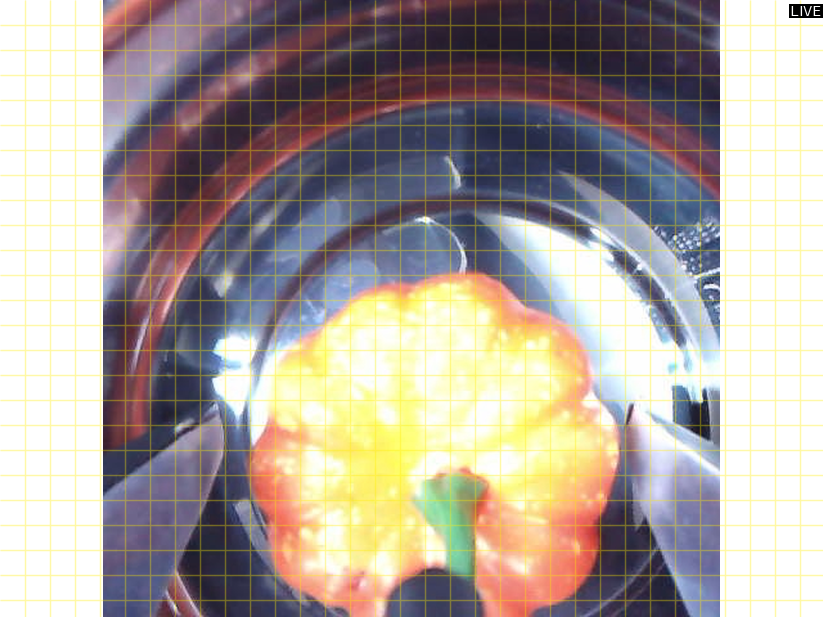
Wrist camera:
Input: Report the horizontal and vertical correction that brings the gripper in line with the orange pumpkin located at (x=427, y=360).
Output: 0.0 centimetres to the right and 2.5 centimetres up
